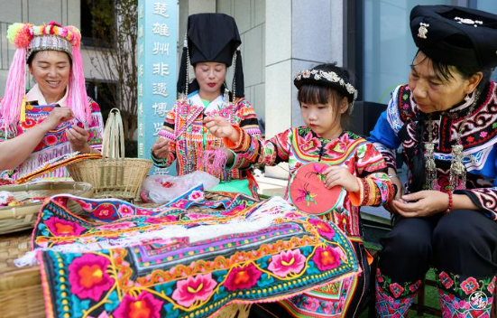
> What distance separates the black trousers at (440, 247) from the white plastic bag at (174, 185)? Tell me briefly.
About 0.93 meters apart.
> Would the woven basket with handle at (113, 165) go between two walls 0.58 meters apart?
yes
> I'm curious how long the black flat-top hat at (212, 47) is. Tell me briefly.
0.37 meters end to end.
